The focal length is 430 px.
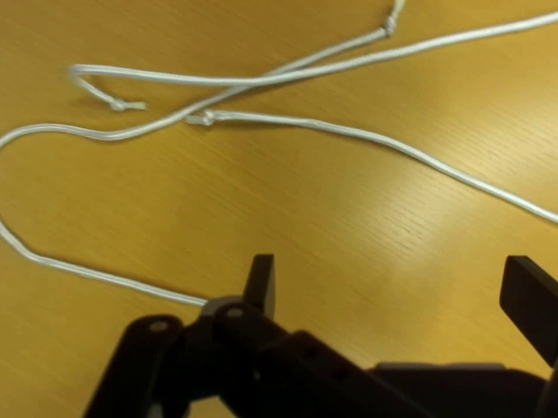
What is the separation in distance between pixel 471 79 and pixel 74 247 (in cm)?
33.6

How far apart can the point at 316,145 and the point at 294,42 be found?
0.085 meters

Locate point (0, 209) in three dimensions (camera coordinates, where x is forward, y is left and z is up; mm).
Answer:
(359, 222, -1)

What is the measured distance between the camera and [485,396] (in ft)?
0.274

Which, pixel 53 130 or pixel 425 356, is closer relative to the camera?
pixel 425 356

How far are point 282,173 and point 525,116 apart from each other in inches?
7.44

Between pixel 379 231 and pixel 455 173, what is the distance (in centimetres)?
7.1

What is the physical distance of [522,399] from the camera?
3.25 inches

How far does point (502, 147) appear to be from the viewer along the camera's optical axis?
1.015ft

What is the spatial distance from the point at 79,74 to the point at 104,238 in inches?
5.32

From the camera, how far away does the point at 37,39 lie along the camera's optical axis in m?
0.366

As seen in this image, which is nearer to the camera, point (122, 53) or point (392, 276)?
point (392, 276)

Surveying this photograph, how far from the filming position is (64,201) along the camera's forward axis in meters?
0.353

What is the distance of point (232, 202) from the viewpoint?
334 millimetres

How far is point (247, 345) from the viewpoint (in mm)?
102

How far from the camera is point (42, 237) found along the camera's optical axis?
0.353m

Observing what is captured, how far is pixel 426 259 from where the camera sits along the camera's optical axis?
1.018ft

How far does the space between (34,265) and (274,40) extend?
0.853 feet

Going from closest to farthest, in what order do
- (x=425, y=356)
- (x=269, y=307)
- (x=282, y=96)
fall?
(x=269, y=307) < (x=425, y=356) < (x=282, y=96)

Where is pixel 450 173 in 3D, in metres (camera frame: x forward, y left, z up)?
(0.309, -0.128, 0.027)

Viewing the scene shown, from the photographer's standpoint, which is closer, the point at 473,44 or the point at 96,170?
the point at 473,44

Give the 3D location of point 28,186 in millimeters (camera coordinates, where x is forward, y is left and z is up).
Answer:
(358, 199, 18)

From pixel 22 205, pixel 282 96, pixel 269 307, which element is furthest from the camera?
pixel 22 205
